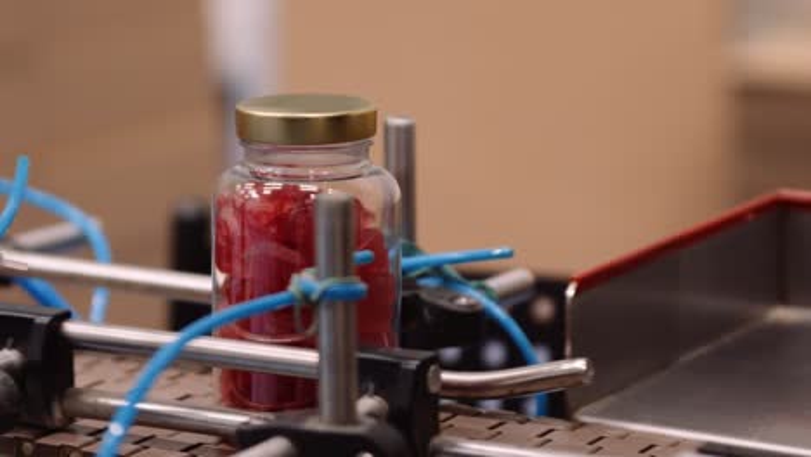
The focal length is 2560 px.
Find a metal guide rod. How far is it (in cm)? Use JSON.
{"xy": [307, 359], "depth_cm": 98.8}
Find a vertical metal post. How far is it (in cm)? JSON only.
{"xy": [337, 310], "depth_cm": 93.1}
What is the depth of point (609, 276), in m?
1.131
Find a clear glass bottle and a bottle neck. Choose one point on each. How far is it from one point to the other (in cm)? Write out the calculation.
Clear glass bottle: pixel (286, 229), depth ≈ 101.6 cm
Bottle neck: pixel (307, 160), depth ≈ 102.9 cm
Gap across the image ≈ 2.9 cm
Depth gap = 102.9 - 101.6 = 1.3 cm
Straight-line distance = √(gap across the image² + depth gap²) = √(2.9² + 1.3²) = 3.2 cm
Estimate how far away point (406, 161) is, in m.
1.137
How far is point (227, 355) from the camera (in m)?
1.006
